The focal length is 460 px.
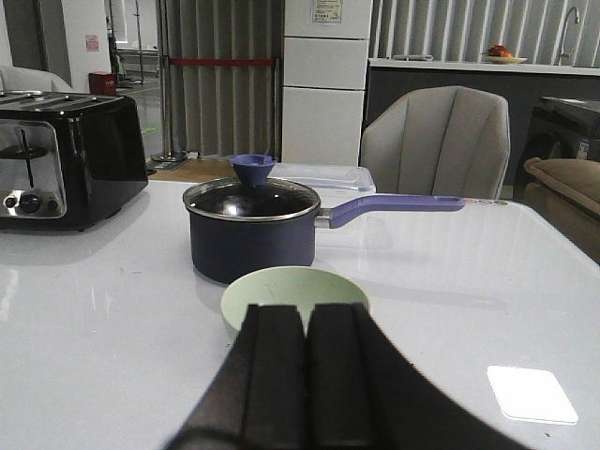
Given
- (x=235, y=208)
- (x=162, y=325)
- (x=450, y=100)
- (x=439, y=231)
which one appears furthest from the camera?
(x=450, y=100)

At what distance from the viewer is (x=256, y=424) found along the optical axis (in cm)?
7.4

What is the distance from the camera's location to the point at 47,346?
17.17 inches

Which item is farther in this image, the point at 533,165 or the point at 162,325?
the point at 533,165

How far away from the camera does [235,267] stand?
541mm

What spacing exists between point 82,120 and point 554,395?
63.9cm

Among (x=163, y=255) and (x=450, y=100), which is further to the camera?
(x=450, y=100)

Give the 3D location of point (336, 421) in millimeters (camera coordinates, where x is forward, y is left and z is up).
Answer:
(79, -7, -35)

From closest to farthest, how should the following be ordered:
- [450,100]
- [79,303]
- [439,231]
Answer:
[79,303] < [439,231] < [450,100]

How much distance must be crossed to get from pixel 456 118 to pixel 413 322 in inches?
48.26

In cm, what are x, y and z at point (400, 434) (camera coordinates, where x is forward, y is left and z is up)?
(7.2, -1.6, -3.4)

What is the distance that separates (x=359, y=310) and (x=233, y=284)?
341 millimetres

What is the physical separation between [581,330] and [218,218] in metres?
0.409

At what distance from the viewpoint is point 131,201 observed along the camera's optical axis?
2.698 ft

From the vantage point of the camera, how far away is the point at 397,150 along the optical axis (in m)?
1.637

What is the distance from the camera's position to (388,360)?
0.092 meters

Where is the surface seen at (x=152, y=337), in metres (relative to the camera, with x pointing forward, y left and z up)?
(0.455, 0.142, -0.121)

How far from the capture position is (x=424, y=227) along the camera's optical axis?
761mm

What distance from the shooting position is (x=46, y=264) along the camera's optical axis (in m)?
0.590

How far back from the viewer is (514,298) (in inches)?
21.83

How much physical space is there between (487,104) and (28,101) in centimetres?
128.0

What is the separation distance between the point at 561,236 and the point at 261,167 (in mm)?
513

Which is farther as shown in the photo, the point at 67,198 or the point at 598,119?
the point at 598,119
